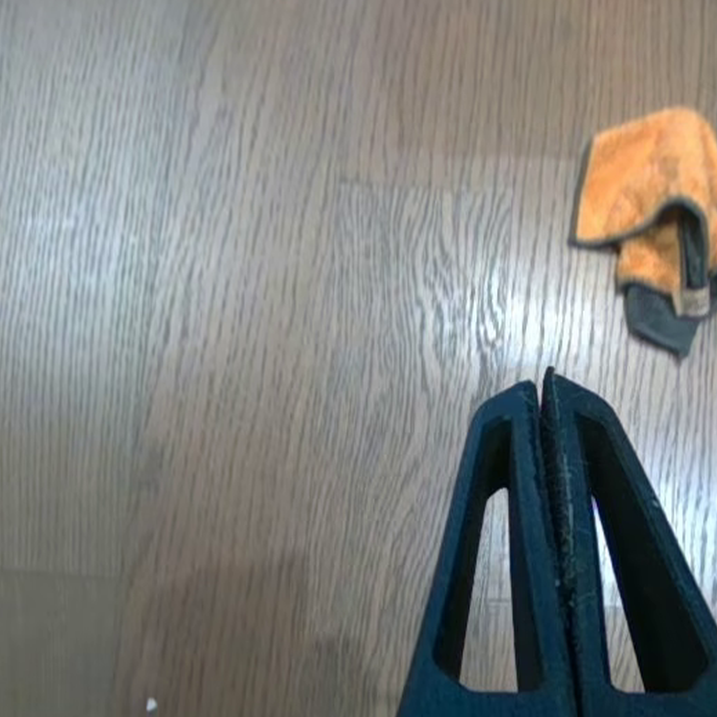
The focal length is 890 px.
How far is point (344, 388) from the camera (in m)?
0.63
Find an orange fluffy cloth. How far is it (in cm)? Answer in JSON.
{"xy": [661, 185], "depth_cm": 62.3}
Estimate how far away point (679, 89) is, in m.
0.67
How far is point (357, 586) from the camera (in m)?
0.61
